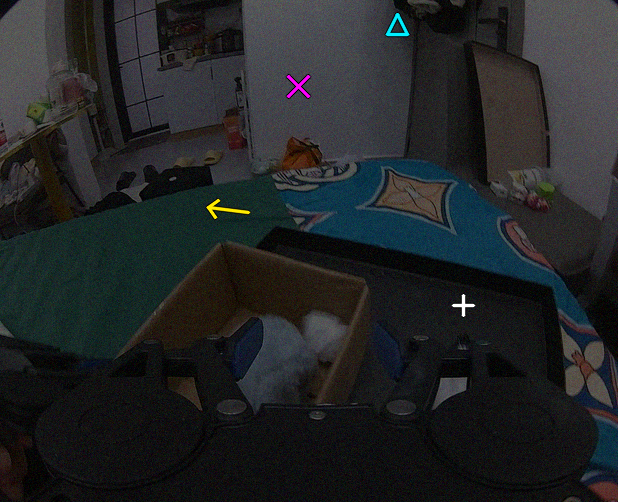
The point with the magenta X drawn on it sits 1298 mm from the camera.
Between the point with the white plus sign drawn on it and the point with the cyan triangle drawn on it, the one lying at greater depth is the point with the cyan triangle drawn on it.
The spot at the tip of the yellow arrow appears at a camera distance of 539 mm.
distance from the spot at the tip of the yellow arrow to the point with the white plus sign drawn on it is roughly 480 mm
